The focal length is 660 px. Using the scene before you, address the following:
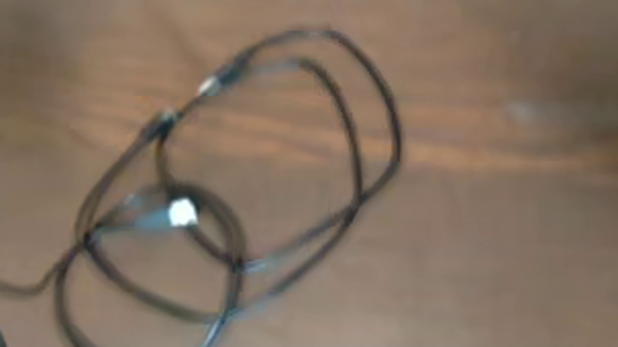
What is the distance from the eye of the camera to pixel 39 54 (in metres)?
0.517

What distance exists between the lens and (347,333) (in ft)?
1.275

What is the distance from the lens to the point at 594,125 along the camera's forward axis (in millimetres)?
389

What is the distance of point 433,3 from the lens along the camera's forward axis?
0.443 m

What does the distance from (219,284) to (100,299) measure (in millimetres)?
81

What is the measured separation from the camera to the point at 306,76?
1.475 feet

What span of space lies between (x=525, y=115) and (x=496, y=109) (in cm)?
1.8

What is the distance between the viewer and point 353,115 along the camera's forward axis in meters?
0.432

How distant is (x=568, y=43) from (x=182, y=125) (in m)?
0.261

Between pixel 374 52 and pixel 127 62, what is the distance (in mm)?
186

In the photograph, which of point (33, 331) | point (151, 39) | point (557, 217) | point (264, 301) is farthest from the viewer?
point (151, 39)

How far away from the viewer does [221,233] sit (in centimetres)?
42.9

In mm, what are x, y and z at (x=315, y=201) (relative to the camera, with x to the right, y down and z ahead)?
(4, 17, 419)

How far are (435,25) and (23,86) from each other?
314 mm

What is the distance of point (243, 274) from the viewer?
416mm

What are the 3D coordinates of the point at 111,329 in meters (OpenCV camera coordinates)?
(-0.125, 0.098, 0.427)

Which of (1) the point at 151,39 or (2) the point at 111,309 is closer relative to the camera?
(2) the point at 111,309

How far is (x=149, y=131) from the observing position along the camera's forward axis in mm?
467

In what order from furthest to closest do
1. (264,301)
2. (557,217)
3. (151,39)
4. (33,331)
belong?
1. (151,39)
2. (33,331)
3. (264,301)
4. (557,217)

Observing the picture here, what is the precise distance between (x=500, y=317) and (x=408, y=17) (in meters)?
0.204

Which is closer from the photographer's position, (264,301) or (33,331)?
(264,301)

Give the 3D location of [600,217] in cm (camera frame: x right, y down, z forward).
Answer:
(16.5, 2.5, 37.2)

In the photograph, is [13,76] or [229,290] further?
[13,76]
